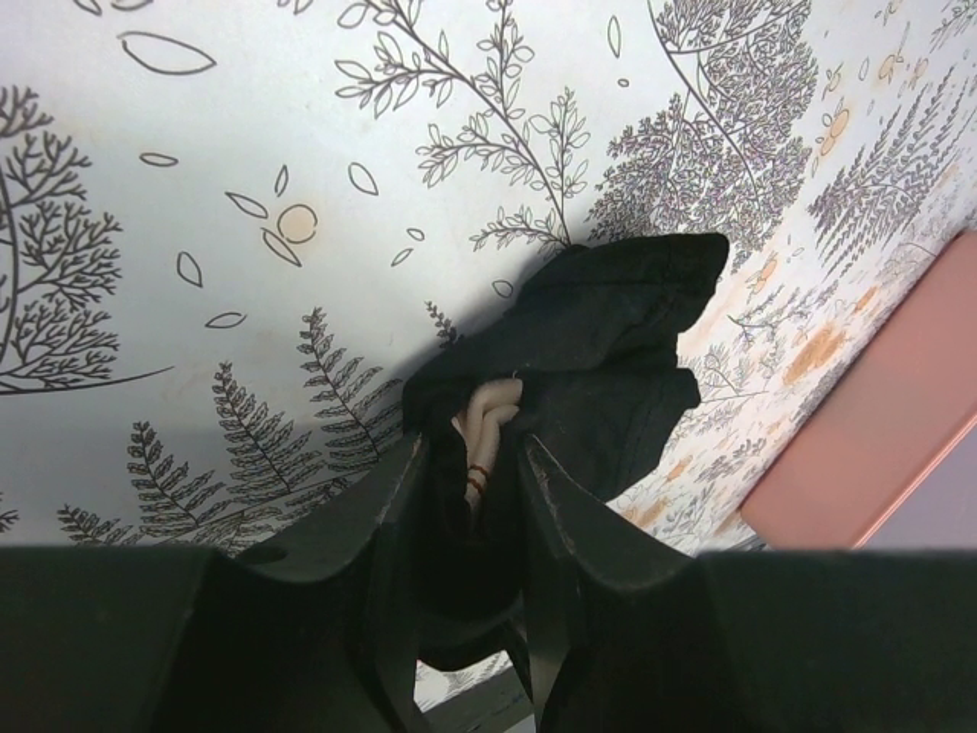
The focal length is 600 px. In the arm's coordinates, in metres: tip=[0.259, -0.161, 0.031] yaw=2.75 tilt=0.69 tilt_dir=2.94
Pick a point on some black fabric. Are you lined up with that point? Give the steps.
Black fabric: pixel (588, 335)
Going straight down, the gripper lands at: (471, 444)
Offset right in the image ≈ 0.036 m
Offset up in the image ≈ 0.018 m
Image right, in the arm's axes = (cos(yaw), sin(yaw)) = (cos(2.75), sin(2.75)) = (-0.924, 0.382)
Image up, in the arm's axes = (-sin(yaw), cos(yaw)) = (-0.382, -0.924)
Move = offset right × image right + offset up × image up = 0.036 × (-0.924, 0.382) + 0.018 × (-0.382, -0.924) = (-0.040, -0.003) m
New position = tip + move = (0.259, -0.161) + (-0.040, -0.003) = (0.219, -0.164) m
Length of the move = √((-0.040)² + (-0.003)²) = 0.040 m
Lined up (within 0.02 m)? 0.040 ≥ 0.02, so no
